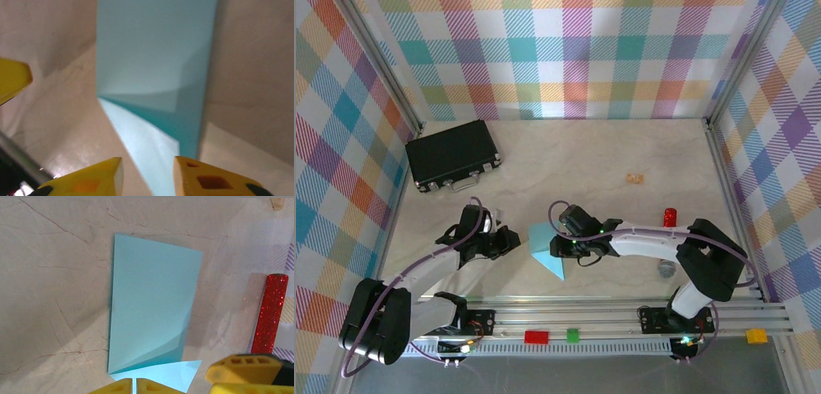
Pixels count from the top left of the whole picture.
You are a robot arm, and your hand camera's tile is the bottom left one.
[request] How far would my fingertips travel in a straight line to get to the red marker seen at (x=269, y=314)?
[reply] 0.448 meters away.
